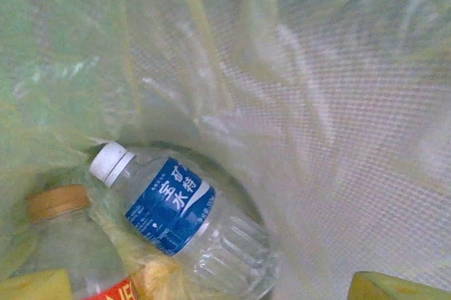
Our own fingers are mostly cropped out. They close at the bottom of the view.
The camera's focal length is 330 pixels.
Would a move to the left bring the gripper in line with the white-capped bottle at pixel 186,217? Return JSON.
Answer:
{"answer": true}
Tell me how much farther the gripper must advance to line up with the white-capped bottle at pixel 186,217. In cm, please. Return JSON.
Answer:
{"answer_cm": 12.0}
